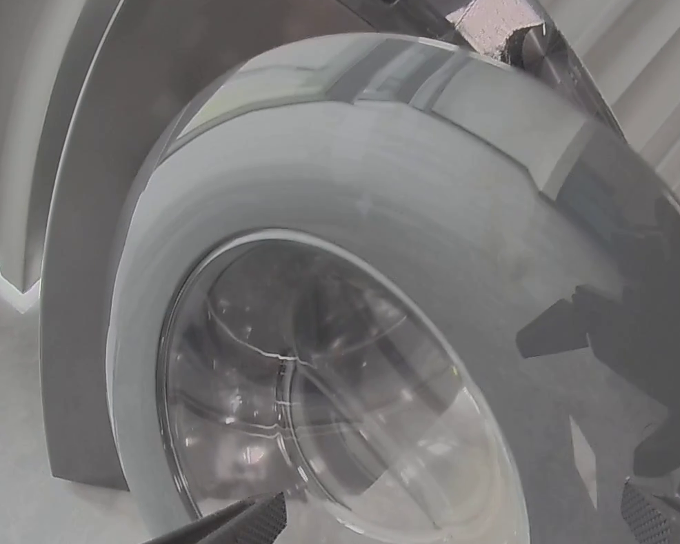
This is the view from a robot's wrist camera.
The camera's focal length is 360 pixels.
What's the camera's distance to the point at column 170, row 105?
The range from the camera to the point at column 170, row 105 is 10.2 inches.
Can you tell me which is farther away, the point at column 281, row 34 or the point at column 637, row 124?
From the camera's viewpoint, the farther of the point at column 281, row 34 and the point at column 637, row 124 is the point at column 637, row 124.
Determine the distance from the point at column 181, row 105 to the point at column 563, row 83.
The Euclidean distance from the point at column 181, row 105 to the point at column 563, row 83 measures 13.0 inches.
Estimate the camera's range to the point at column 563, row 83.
The distance from the camera to the point at column 563, row 83 is 11.0 inches.
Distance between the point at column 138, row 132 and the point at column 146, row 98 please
In the real scene, the point at column 138, row 132 and the point at column 146, row 98 are separated by 1.0 inches, point to point.
